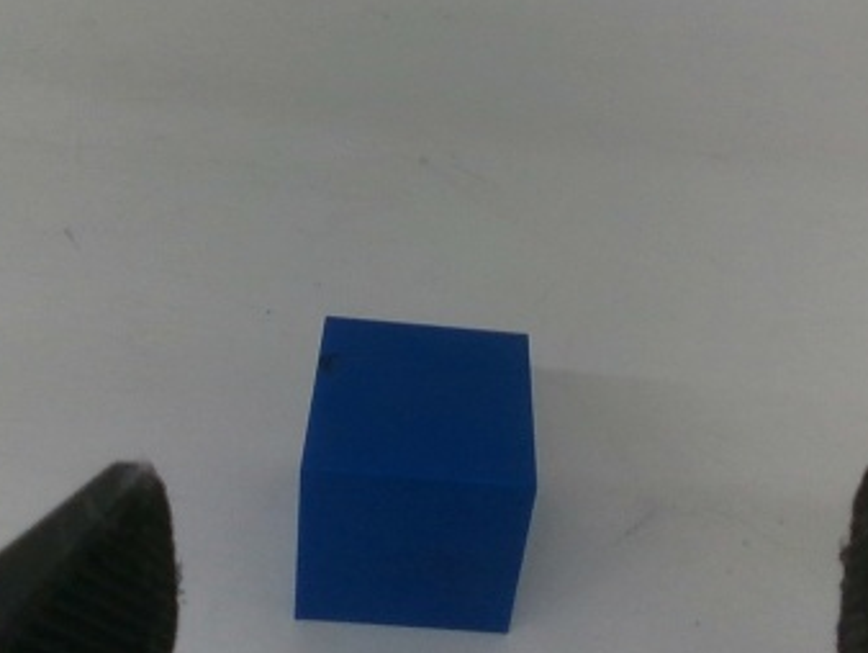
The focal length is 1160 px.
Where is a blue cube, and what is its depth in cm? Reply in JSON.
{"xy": [417, 464], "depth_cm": 24.1}
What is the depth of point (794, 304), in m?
0.390
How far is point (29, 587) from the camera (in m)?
0.089
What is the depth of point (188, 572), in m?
0.277
